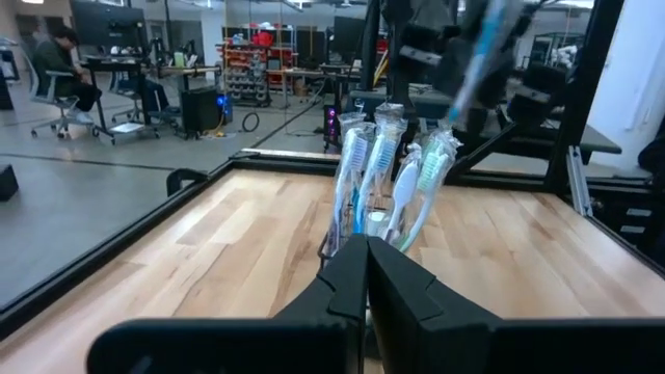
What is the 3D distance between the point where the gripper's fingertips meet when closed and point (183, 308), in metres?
0.31

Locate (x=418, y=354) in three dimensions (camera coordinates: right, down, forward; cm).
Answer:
(1.5, 3.0, 6.0)

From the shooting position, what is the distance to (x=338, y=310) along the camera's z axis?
6.1 cm

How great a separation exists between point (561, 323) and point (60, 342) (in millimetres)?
404

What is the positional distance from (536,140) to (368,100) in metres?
0.37

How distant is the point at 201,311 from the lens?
349mm

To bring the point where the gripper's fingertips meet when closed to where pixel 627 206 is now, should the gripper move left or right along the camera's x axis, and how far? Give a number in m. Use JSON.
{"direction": "right", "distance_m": 0.621}

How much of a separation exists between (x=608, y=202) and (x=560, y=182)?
16.4 centimetres

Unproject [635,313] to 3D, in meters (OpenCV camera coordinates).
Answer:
(0.341, 0.140, 0.378)

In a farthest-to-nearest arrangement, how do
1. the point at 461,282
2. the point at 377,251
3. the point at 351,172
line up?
the point at 461,282 → the point at 351,172 → the point at 377,251

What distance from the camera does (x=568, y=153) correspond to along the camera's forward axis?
0.64 meters

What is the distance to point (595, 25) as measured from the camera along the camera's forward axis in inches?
22.01

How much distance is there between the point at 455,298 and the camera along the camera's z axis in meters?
0.07

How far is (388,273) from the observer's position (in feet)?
0.26

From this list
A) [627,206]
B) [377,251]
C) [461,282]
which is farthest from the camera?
[627,206]

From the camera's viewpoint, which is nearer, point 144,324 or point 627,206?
point 144,324

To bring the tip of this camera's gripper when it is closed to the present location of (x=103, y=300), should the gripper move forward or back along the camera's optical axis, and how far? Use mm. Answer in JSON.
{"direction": "forward", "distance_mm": 244}

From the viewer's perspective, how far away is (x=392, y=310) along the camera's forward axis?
75 mm

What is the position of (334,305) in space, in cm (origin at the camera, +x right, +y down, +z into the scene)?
(0.0, 2.2, 6.2)

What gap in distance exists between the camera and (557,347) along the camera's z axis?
0.04 m

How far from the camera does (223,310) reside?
0.35 m

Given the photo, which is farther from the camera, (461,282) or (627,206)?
(627,206)

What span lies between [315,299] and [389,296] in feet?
0.07

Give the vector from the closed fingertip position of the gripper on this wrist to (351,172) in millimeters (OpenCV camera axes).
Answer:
(3, -33, 167)

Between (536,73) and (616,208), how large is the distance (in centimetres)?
56.5
